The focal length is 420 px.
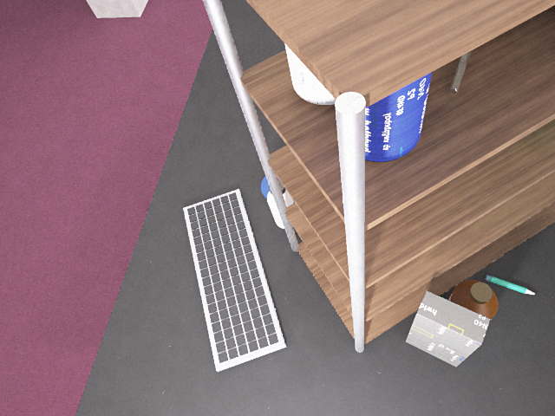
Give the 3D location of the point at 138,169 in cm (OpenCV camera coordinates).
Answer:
(-61.6, -17.2, 191.0)

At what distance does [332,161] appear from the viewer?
384 millimetres

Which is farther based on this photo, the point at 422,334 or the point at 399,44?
the point at 422,334

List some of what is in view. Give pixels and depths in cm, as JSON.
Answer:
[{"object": "pen", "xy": [509, 285], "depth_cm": 73.6}, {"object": "keyboard", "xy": [231, 282], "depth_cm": 83.1}, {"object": "box", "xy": [447, 329], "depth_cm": 56.7}]

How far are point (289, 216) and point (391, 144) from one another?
378 millimetres

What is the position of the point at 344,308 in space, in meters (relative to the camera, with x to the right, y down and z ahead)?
(0.124, 0.184, 0.770)

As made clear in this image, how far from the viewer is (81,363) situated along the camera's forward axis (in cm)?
151.1

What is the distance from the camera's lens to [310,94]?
0.41m

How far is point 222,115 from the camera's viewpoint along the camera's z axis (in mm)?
1076

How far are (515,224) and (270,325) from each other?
1.466 feet

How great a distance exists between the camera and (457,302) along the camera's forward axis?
2.119ft

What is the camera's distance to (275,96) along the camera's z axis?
43.7 centimetres

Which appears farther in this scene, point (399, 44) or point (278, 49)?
point (278, 49)

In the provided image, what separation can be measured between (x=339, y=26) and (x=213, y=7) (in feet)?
0.60

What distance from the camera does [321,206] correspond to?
53.7 centimetres

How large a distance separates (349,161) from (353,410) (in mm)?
581

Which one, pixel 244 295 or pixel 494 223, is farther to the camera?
pixel 244 295

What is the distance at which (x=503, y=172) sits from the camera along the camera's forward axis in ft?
1.69
